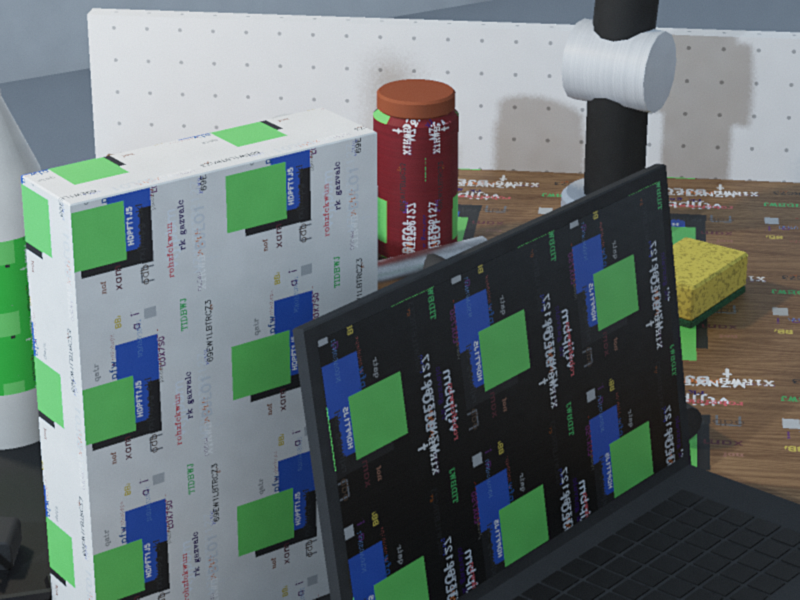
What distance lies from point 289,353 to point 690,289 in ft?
1.669

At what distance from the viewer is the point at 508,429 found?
1.264 m

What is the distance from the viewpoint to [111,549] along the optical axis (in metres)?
1.178

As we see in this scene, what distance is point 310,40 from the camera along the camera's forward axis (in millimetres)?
1939

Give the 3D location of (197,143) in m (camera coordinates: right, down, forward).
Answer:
(-0.110, -0.085, 1.176)

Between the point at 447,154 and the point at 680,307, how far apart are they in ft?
0.752

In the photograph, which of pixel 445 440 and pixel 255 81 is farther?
pixel 255 81

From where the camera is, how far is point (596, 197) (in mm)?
1304

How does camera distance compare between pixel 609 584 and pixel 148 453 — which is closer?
pixel 148 453

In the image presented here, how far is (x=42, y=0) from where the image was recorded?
457.2 centimetres

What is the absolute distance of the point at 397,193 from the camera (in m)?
1.730

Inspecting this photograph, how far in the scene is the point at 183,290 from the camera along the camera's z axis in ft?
3.774

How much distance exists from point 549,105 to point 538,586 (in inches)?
29.46

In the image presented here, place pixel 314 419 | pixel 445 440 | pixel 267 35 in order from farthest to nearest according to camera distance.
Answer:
1. pixel 267 35
2. pixel 445 440
3. pixel 314 419

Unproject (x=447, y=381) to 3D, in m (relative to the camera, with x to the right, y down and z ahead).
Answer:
(0.027, 0.046, 1.217)

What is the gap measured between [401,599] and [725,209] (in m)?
0.764

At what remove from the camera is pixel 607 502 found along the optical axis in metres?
1.349
